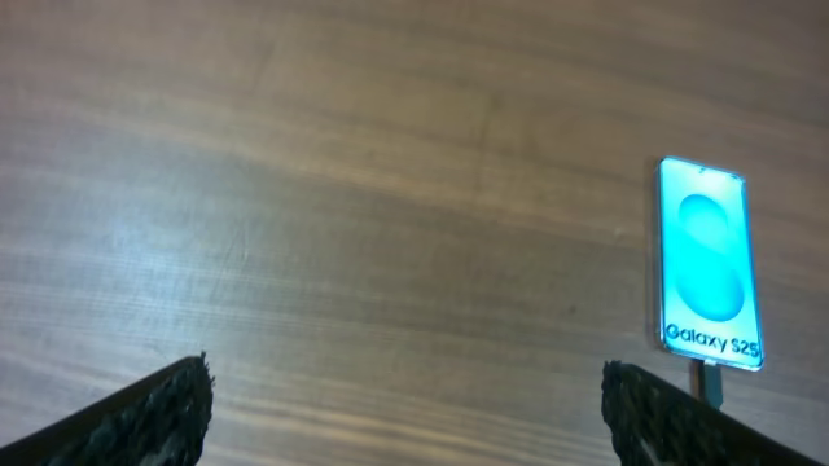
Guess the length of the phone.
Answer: 14.7 centimeters
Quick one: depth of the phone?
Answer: 28.3 centimeters
